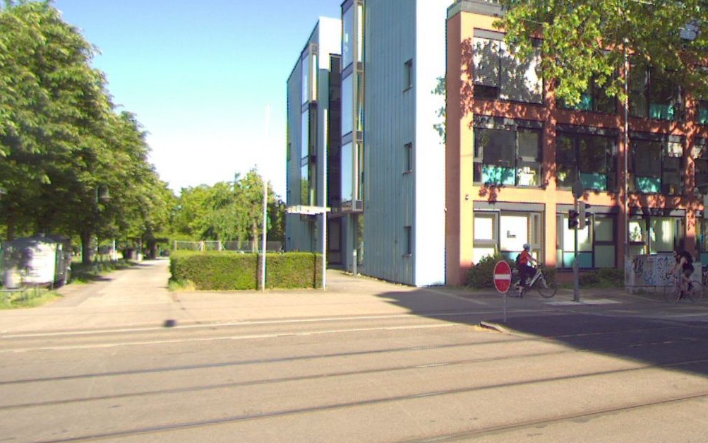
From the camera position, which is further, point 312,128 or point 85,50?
point 312,128

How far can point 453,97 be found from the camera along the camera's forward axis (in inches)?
1043

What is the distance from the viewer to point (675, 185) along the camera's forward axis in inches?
1166

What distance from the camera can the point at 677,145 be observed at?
29484mm

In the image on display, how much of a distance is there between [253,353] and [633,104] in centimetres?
2517

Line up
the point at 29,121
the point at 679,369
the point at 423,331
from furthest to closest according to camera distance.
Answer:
the point at 29,121 → the point at 423,331 → the point at 679,369

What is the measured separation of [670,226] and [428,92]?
12.5 metres

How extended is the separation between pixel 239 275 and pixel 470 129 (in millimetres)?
9931

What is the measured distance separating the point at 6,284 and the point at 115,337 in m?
8.09

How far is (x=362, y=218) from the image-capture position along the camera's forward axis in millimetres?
33348

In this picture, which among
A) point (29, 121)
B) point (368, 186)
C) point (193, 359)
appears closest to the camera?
point (193, 359)

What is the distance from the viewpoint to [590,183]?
2820 centimetres

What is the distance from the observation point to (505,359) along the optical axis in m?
8.41

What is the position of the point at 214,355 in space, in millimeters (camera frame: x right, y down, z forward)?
(-1817, 1726, 9849)

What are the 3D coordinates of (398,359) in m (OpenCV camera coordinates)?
(0.57, 1.66, 8.76)

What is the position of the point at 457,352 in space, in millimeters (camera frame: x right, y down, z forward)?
(1394, 1689, 9251)

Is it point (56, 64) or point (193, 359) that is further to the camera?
point (56, 64)

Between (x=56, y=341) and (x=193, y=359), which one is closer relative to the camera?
(x=193, y=359)

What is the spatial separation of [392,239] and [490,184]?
4999 millimetres

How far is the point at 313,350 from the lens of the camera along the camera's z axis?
9831mm

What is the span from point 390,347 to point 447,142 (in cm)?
1818

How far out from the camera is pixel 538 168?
27356 millimetres

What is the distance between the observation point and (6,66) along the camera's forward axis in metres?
20.7
